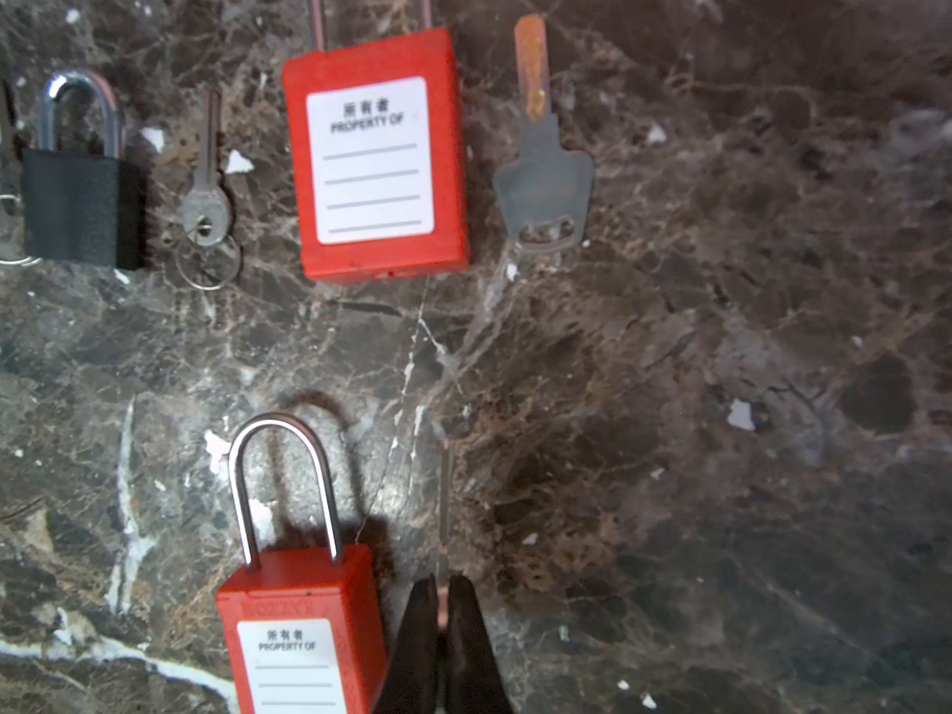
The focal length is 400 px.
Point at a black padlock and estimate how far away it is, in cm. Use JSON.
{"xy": [80, 189], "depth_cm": 11.1}
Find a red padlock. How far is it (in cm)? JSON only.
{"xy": [297, 603], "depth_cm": 10.5}
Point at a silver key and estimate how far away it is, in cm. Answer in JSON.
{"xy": [206, 209], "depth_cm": 11.6}
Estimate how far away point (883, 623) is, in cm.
10.1
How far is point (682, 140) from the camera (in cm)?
9.7
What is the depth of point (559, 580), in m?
0.113
